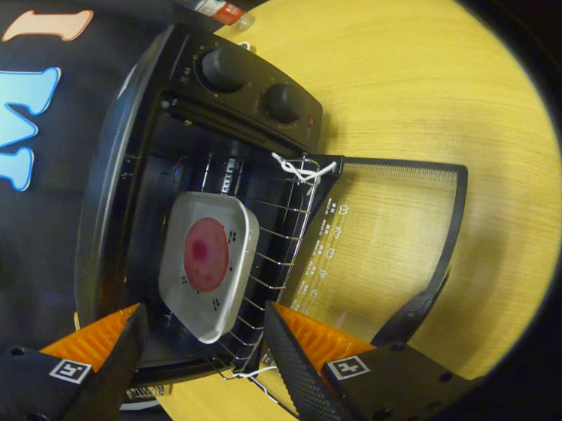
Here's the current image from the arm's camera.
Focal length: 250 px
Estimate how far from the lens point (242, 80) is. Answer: ~13.9 cm
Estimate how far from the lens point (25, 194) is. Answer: ~32.7 cm
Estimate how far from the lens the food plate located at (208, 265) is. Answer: ~21.1 cm
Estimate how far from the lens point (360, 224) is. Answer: ~21.1 cm
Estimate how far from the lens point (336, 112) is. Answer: ~24.0 cm
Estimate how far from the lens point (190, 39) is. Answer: ~11.4 cm
